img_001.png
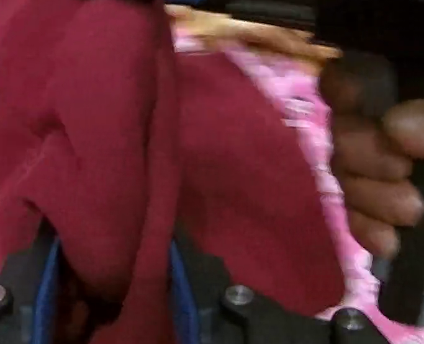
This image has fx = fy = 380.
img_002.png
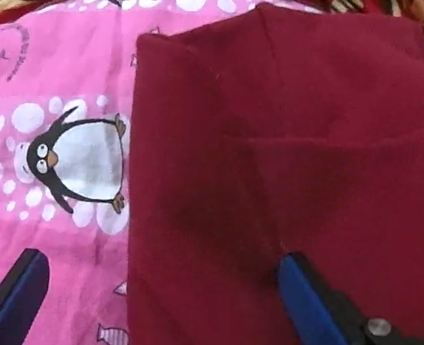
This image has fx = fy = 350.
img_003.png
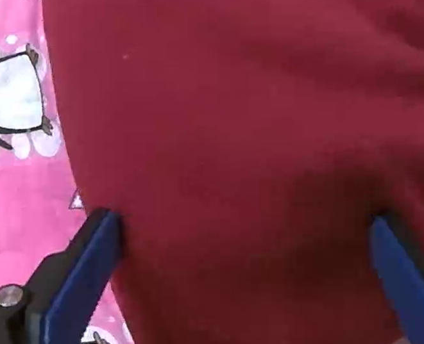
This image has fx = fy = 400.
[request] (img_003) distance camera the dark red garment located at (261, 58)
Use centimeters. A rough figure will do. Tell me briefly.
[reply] Its depth is about 13 cm.
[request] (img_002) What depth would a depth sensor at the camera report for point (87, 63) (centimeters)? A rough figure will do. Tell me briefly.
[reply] Roughly 17 cm.
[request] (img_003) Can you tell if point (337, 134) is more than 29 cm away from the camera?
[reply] no
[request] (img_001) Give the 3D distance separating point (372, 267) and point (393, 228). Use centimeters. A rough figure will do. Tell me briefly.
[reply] roughly 2 cm
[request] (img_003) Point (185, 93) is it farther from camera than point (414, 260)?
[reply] yes
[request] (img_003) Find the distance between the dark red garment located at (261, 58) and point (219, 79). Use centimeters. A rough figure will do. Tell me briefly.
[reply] roughly 2 cm
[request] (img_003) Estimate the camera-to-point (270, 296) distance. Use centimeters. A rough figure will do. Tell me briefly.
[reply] That's 13 cm.
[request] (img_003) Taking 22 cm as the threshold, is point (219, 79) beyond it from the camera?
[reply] no
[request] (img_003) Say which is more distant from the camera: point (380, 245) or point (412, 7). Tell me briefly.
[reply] Point (412, 7), by depth.
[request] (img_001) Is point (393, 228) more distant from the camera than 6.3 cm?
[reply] yes
